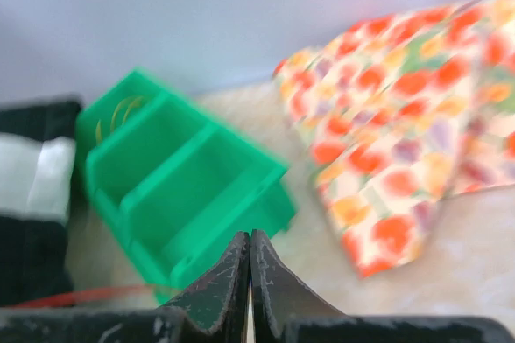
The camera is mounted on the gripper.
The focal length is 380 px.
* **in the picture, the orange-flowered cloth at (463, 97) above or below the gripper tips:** above
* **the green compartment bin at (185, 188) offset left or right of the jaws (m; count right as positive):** -0.082
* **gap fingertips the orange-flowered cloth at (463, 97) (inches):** 11.9
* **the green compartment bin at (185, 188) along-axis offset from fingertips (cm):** 19.6
